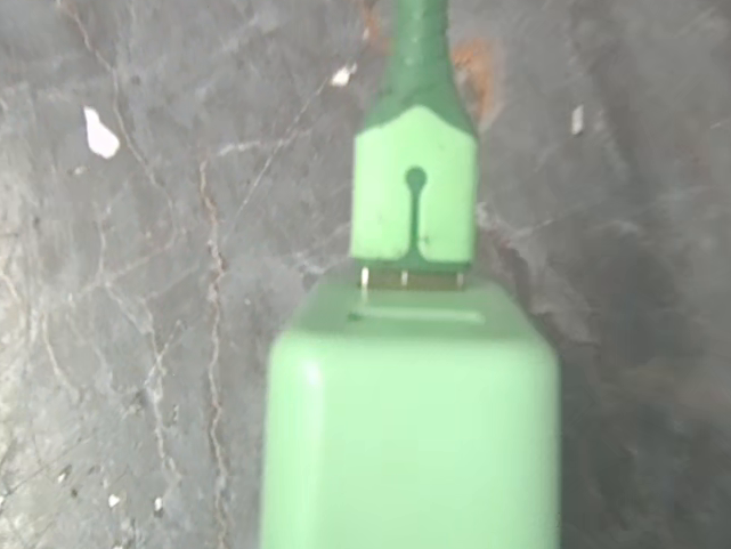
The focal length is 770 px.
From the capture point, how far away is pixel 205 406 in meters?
0.16

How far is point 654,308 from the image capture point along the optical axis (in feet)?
0.52

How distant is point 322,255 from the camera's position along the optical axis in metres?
0.16

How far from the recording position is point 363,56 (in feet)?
0.55

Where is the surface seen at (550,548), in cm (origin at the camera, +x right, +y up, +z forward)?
(1.5, -2.1, 6.6)

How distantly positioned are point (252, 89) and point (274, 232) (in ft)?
0.10

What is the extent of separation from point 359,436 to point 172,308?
106 mm

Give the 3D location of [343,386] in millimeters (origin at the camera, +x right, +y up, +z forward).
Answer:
(-2, -8, 64)

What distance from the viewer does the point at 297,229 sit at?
0.16 m

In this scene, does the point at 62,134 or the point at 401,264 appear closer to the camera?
the point at 401,264

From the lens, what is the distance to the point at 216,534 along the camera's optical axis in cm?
15.7

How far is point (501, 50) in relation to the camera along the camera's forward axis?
0.17 metres

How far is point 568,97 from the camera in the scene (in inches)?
6.52

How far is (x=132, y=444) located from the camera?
0.16m

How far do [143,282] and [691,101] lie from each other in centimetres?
12.5

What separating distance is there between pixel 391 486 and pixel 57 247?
0.12 m

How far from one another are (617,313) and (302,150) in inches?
2.92

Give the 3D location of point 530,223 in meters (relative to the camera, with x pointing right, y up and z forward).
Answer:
(0.036, 0.011, 0.163)

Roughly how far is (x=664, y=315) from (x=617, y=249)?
1.6 cm
